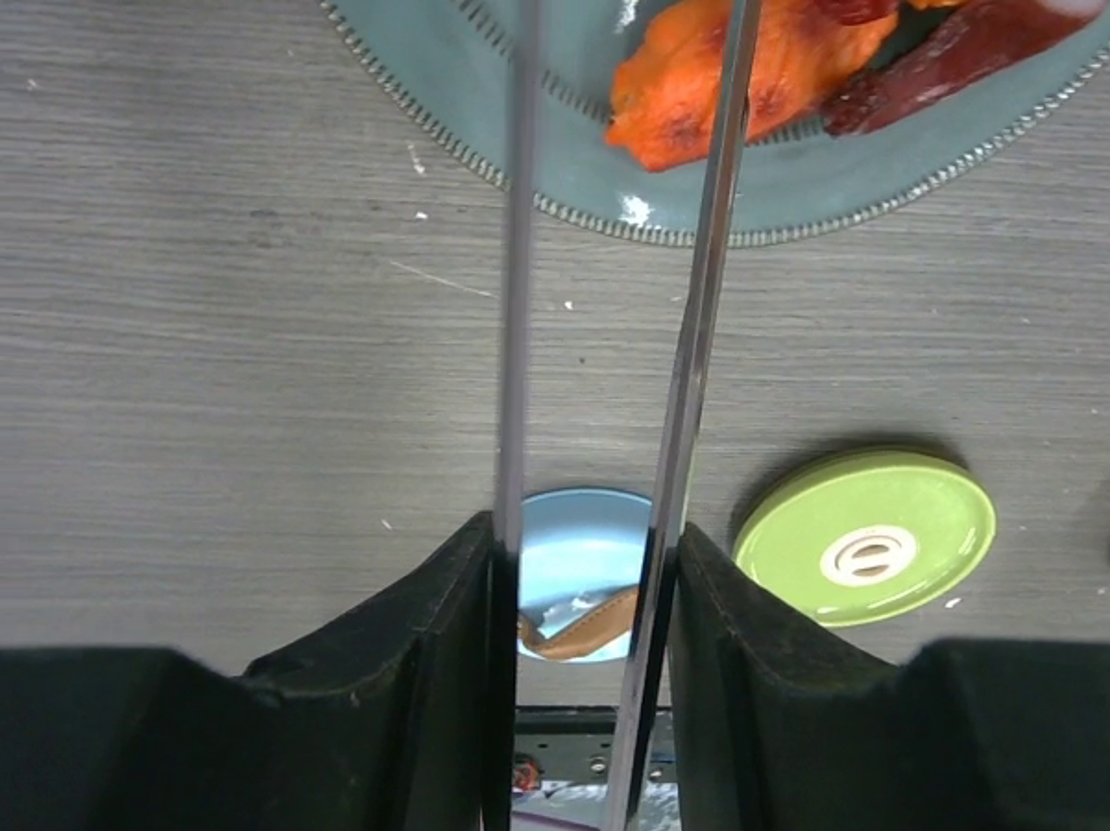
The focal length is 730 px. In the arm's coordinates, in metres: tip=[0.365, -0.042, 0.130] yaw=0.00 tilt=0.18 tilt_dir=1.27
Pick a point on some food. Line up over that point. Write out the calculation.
Food: at (817, 45)
Spot straight below the gripper: (565, 267)
Gap right in the image: about 0.058 m
Gap up in the image: about 0.073 m
Image right, in the arm's axes = (cos(yaw), sin(yaw)) = (cos(0.00), sin(0.00)) = (1.000, 0.000)
Image up, in the arm's axes = (-sin(yaw), cos(yaw)) = (0.000, 1.000)
Move = gap right * image right + gap up * image up = 0.058 * (1.000, 0.000) + 0.073 * (0.000, 1.000) = (0.058, 0.073) m
New position = tip + move = (0.365, -0.042) + (0.058, 0.073) = (0.423, 0.031) m
Distance to move = sqrt(0.058^2 + 0.073^2) = 0.093 m
Lined up to begin with (within 0.02 m)? 0.093 >= 0.02, so no
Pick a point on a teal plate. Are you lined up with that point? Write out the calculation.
Teal plate: at (438, 54)
Spot straight below the gripper: (565, 267)
Gap right in the image: about -0.031 m
Gap up in the image: about 0.069 m
Image right, in the arm's axes = (cos(yaw), sin(yaw)) = (cos(0.00), sin(0.00)) = (1.000, 0.000)
Image up, in the arm's axes = (-sin(yaw), cos(yaw)) = (0.000, 1.000)
Move = gap right * image right + gap up * image up = -0.031 * (1.000, 0.000) + 0.069 * (0.000, 1.000) = (-0.031, 0.069) m
New position = tip + move = (0.365, -0.042) + (-0.031, 0.069) = (0.334, 0.027) m
Distance to move = sqrt((-0.031)^2 + 0.069^2) = 0.076 m
Lined up (within 0.02 m)? 0.076 >= 0.02, so no
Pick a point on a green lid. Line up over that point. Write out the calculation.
Green lid: at (870, 534)
Spot straight below the gripper: (565, 267)
Gap right in the image: about 0.135 m
Gap up in the image: about -0.128 m
Image right, in the arm's axes = (cos(yaw), sin(yaw)) = (cos(0.00), sin(0.00)) = (1.000, 0.000)
Image up, in the arm's axes = (-sin(yaw), cos(yaw)) = (0.000, 1.000)
Move = gap right * image right + gap up * image up = 0.135 * (1.000, 0.000) + (-0.128) * (0.000, 1.000) = (0.135, -0.128) m
New position = tip + move = (0.365, -0.042) + (0.135, -0.128) = (0.500, -0.170) m
Distance to move = sqrt(0.135^2 + (-0.128)^2) = 0.186 m
Lined up to begin with (within 0.02 m)? 0.186 >= 0.02, so no
